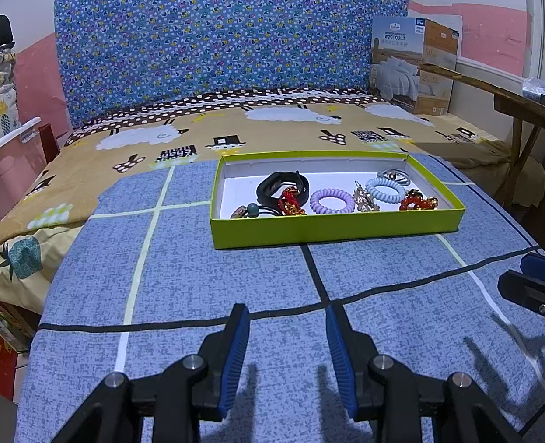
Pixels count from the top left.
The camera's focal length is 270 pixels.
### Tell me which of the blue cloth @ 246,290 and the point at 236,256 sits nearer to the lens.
I'd say the blue cloth @ 246,290.

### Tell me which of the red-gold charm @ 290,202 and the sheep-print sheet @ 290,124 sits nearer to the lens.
I'd say the red-gold charm.

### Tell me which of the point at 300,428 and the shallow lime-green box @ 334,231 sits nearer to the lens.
I'd say the point at 300,428.

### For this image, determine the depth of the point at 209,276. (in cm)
It's 22.3 centimeters away.

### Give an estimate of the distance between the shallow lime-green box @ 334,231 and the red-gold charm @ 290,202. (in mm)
That's roughly 56 millimeters.

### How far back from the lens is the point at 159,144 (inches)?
I'd estimate 28.4 inches.

